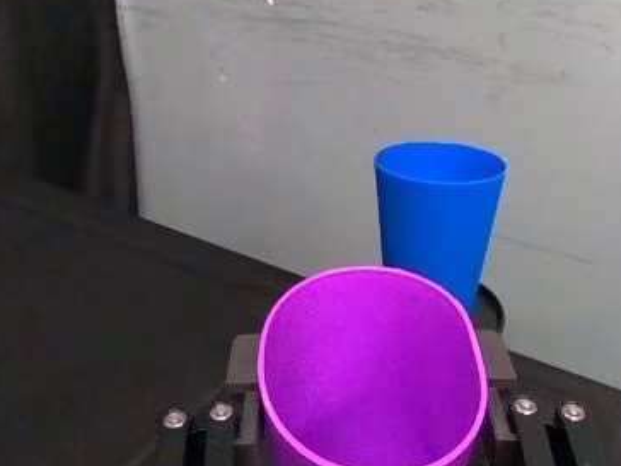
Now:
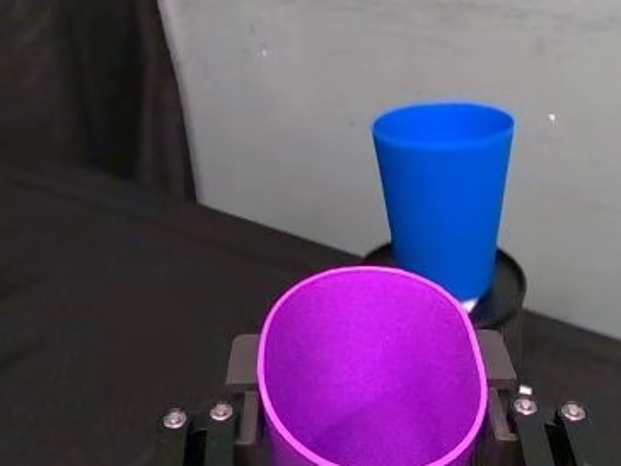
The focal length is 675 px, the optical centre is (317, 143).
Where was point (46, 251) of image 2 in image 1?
[0, 264]
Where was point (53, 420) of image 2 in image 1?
[18, 437]
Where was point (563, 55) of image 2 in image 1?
[517, 103]
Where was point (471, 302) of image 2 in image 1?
hidden
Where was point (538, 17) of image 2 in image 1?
[495, 66]
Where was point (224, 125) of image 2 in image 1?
[174, 146]
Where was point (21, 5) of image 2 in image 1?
out of view
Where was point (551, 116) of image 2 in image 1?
hidden
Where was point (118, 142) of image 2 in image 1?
[64, 156]
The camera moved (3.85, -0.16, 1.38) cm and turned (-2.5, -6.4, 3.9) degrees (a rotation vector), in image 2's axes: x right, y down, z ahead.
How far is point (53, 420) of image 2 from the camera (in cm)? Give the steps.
In image 1: (18, 437)
Lens distortion: small
With the camera's turn undone = (18, 437) rotated by (2.5, 6.4, -3.9) degrees = (127, 408)
Disparity in x = 127 − 53 = 74 px
Pixels from centre = 127 − 317 = -190 px
Depth = (focal length × move right − pixels from centre × move ahead) ÷ disparity = (675 × 3.85 − (-190) × 1.38) ÷ 74 = (2598.75 − (-262.2)) ÷ 74 = 2860.95 ÷ 74 = 38.7 cm
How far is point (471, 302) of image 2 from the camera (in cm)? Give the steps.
In image 1: hidden, so can't triangulate
Depth by eye ≈ 30.8 cm
